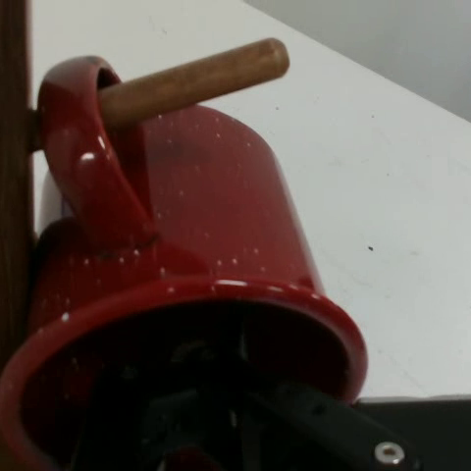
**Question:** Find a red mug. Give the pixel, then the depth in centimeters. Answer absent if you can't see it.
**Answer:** (205, 254), 14.1 cm

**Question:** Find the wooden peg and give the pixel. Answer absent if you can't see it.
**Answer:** (191, 83)

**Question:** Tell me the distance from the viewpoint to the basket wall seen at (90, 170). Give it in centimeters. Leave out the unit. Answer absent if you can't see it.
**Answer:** absent

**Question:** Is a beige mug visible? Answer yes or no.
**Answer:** No.

